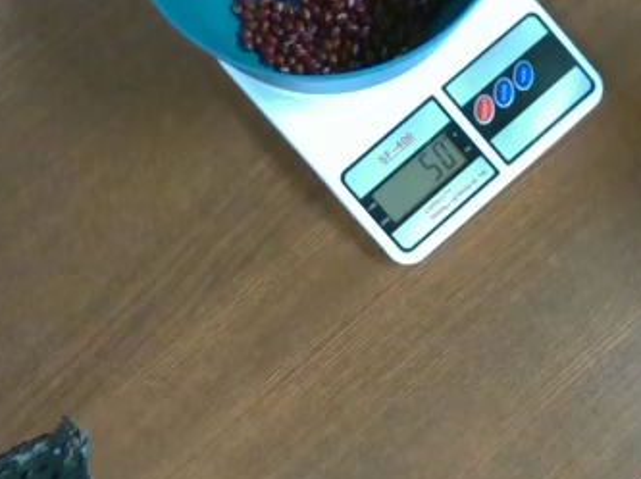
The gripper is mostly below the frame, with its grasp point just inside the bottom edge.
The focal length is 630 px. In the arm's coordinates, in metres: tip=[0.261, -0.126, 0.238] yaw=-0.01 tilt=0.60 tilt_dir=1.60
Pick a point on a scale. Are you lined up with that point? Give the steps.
Scale: at (418, 145)
Spot straight below the gripper: (398, 378)
Gap right in the image ≈ 0.011 m
Gap up in the image ≈ 0.123 m
Image right, in the arm's axes = (cos(yaw), sin(yaw)) = (cos(-0.01), sin(-0.01)) = (1.000, -0.010)
Image up, in the arm's axes = (-sin(yaw), cos(yaw)) = (0.010, 1.000)
Move = gap right * image right + gap up * image up = 0.011 * (1.000, -0.010) + 0.123 * (0.010, 1.000) = (0.012, 0.123) m
Goal = tip + move = (0.261, -0.126) + (0.012, 0.123) = (0.273, -0.003) m
Length of the move = sqrt(0.012^2 + 0.123^2) = 0.124 m
Lined up (within 0.02 m)? 0.124 >= 0.02, so no
